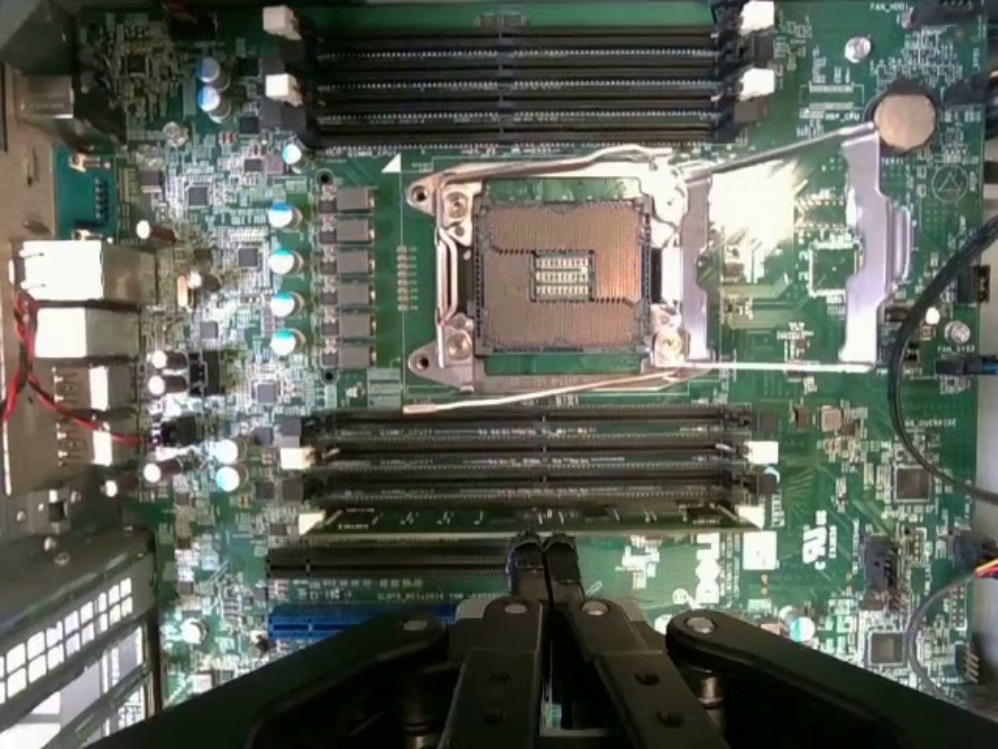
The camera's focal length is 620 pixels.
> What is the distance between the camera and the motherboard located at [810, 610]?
Roughly 21cm
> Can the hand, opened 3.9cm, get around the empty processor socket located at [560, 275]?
No
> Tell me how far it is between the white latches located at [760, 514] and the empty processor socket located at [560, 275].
Roughly 10cm
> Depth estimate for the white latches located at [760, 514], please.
Roughly 19cm
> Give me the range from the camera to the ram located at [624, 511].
Roughly 20cm
